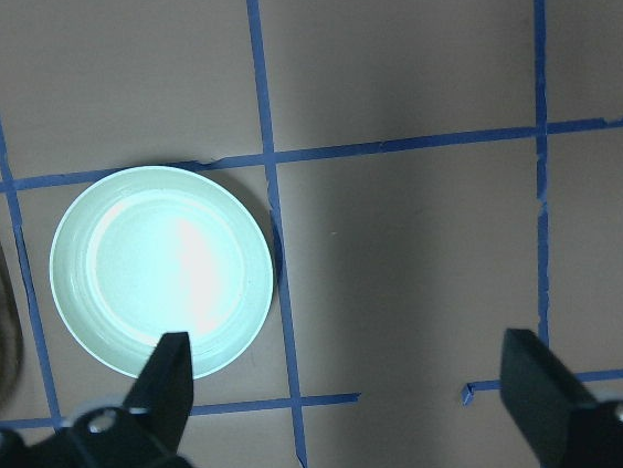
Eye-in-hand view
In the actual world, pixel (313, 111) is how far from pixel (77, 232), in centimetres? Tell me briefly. Taking depth into account, pixel (313, 111) and pixel (77, 232) are 23.4 cm apart.
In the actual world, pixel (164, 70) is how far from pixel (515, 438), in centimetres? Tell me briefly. Taking depth into account, pixel (164, 70) and pixel (515, 438) are 48.0 cm apart.
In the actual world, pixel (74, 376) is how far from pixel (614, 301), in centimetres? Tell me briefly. Taking depth into account, pixel (74, 376) and pixel (614, 301) are 51.9 cm apart.
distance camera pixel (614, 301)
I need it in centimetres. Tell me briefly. Pixel (614, 301) is at a depth of 48.4 cm.
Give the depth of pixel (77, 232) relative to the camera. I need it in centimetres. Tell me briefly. In this image, the depth of pixel (77, 232) is roughly 45.6 cm.
